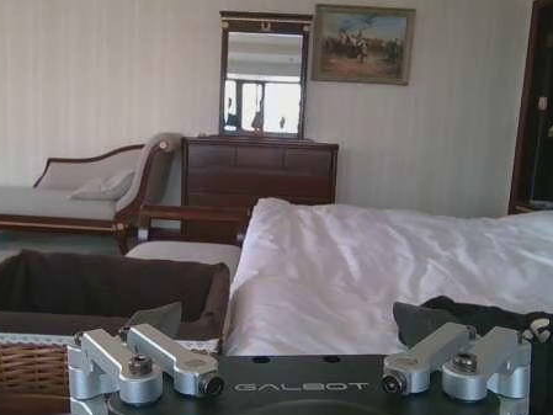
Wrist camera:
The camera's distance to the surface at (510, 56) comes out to 390cm.
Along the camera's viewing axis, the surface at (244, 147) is 345cm out.
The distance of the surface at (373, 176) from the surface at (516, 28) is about 161cm.
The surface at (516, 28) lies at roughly 388cm from the camera.
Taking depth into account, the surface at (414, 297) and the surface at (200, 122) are 314cm apart.
